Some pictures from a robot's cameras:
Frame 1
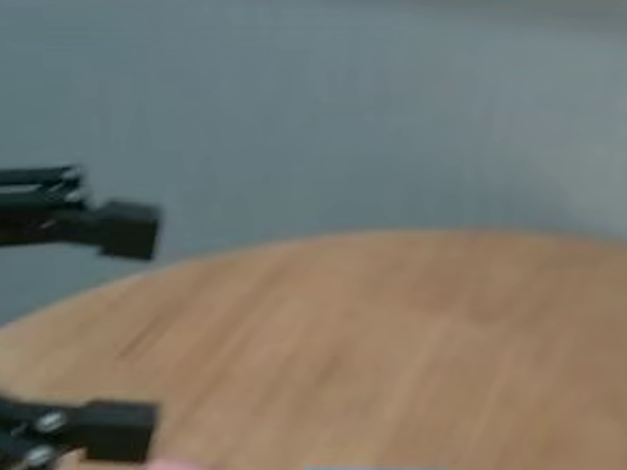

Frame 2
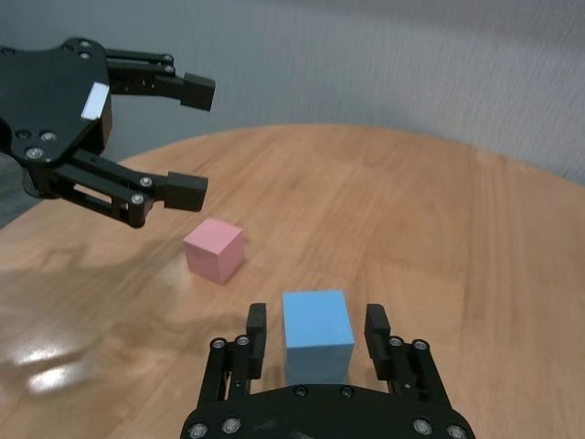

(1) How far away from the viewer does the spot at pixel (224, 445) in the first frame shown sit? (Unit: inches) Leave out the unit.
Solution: 14.2
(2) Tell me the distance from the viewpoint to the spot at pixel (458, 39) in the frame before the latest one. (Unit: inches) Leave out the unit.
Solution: 21.1
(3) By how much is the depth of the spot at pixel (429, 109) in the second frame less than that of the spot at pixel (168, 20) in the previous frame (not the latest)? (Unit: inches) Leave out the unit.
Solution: 9.1
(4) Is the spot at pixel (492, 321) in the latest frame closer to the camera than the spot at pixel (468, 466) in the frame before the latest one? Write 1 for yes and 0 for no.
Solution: 1
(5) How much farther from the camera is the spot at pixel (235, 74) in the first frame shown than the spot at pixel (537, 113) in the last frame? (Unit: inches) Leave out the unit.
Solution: 11.1
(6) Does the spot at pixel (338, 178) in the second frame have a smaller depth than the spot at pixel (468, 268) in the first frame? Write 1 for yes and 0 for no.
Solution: 1
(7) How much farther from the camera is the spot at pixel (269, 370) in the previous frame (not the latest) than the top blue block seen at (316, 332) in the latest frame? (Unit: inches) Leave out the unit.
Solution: 9.8
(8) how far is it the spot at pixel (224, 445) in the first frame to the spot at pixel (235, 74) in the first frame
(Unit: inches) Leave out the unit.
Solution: 14.6
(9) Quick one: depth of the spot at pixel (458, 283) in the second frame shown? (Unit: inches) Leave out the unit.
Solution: 10.4
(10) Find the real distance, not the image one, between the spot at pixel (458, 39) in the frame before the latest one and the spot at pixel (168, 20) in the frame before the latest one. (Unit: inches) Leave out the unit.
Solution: 10.0
